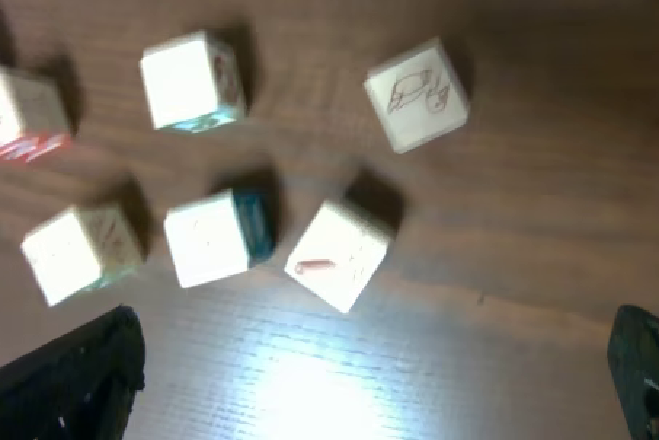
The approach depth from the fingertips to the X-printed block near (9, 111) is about 4.7in.
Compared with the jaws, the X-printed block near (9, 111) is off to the left.
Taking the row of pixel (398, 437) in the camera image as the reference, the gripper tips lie above it.
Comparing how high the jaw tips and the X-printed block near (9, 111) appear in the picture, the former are lower.
